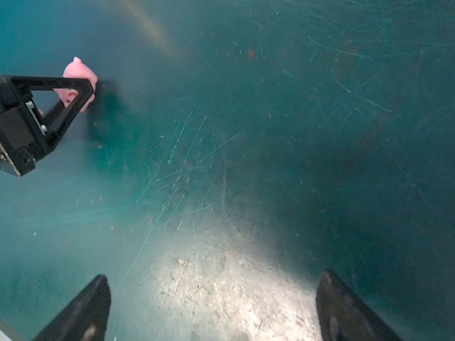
How much distance separates the camera from the pink pig at pixel (x=76, y=70)? Use a full sentence. Answer: The pink pig at pixel (x=76, y=70) appears at a camera distance of 24.9 centimeters.
If the end effector should aim straight at the pink pig at pixel (x=76, y=70), what in-plane move is needed? Use a full sentence. Answer: To center the pink pig at pixel (x=76, y=70) on the tool axis, the gripper moves 12.9 centimeters to the left and 3.9 centimeters up.
